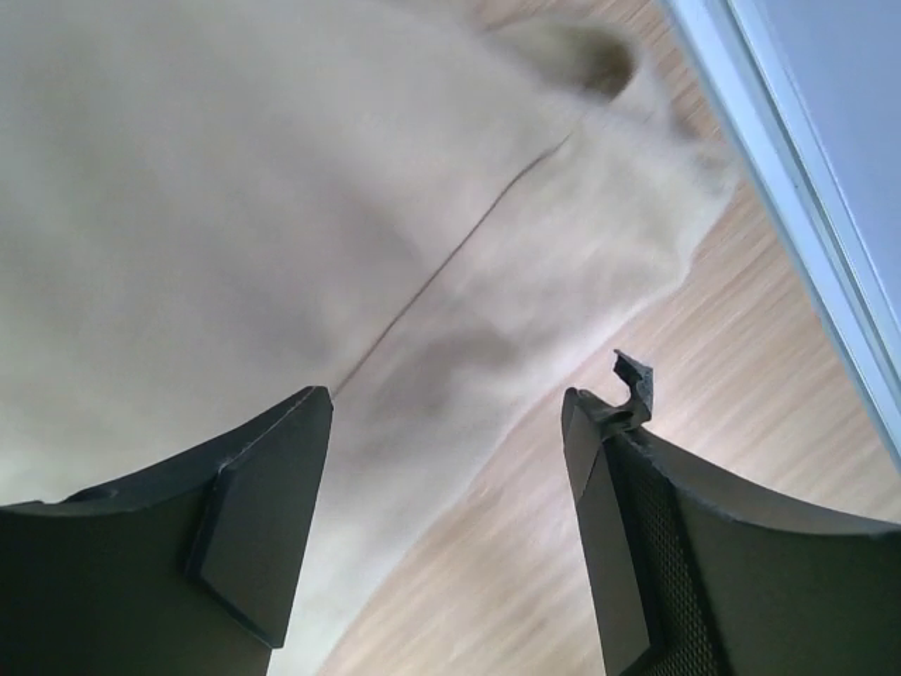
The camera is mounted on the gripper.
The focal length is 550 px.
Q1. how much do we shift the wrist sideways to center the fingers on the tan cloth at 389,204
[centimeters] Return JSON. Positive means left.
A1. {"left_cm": 1.6}

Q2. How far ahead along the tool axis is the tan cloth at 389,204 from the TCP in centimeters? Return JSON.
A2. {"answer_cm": 5.1}

